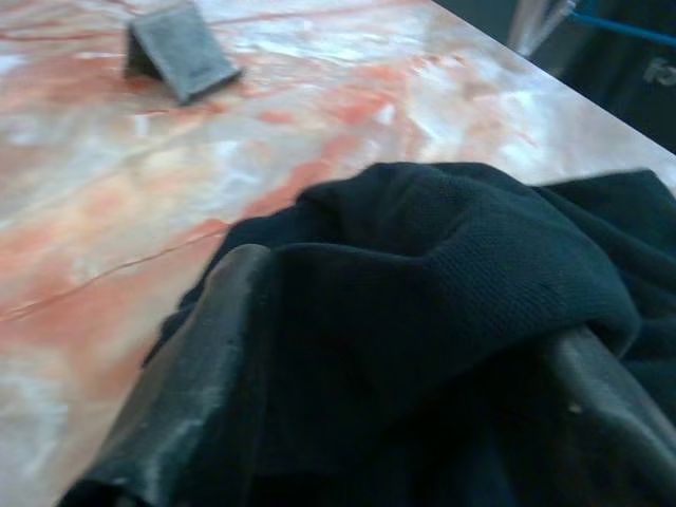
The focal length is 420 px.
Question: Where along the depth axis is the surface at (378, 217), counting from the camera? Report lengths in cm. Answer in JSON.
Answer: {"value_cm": 10.6}

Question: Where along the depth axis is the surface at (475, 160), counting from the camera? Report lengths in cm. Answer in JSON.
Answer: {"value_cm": 25.0}

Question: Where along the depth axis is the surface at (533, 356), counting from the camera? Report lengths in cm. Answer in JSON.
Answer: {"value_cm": 6.3}

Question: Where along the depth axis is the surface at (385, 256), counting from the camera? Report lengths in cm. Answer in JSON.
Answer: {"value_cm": 7.8}

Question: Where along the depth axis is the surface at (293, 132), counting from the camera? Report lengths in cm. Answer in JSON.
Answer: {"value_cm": 26.0}

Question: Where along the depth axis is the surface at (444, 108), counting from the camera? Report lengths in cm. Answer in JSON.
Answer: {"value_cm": 29.5}

